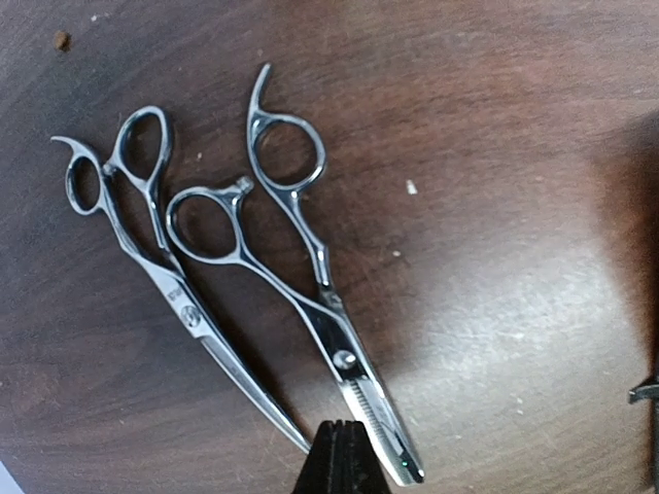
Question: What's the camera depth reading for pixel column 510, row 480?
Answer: Approximately 126 millimetres

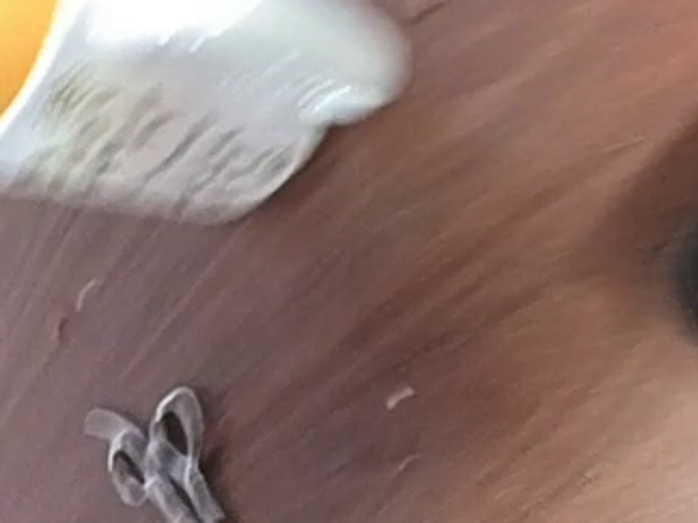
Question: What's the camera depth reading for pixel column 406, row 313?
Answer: Approximately 233 millimetres

